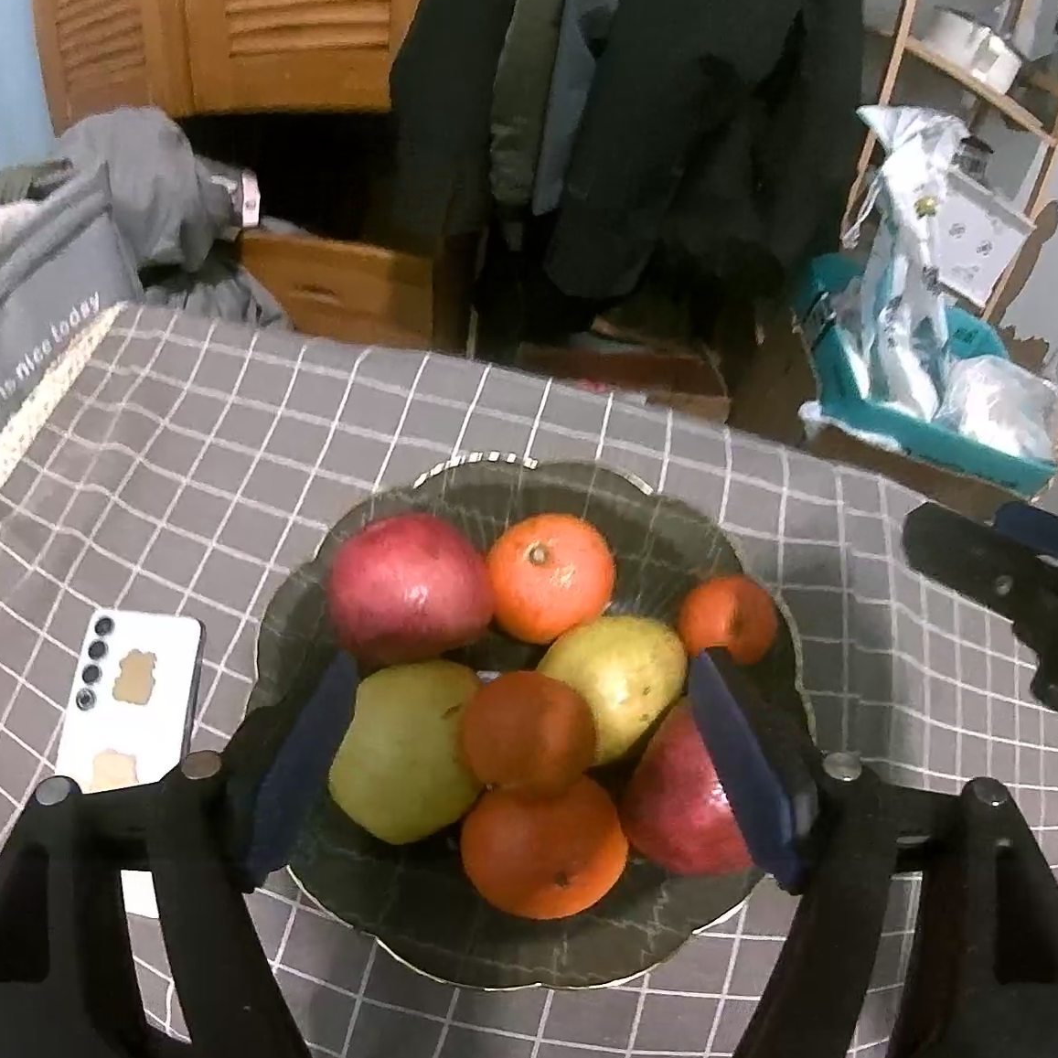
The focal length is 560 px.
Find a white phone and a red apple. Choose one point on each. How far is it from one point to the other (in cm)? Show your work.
White phone: pixel (129, 710), depth: about 21.8 cm
Red apple: pixel (409, 590), depth: about 21.4 cm
Gap in the image plane: about 16.8 cm
Depth gap = 21.8 - 21.4 = 0.4 cm
Straight-line distance = sqrt(gap in the image plane^2 + depth gap^2) = sqrt(16.8^2 + 0.4^2) = 16.8 cm
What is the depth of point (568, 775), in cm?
17.7
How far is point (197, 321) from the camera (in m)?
0.350
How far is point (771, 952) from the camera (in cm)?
17.7
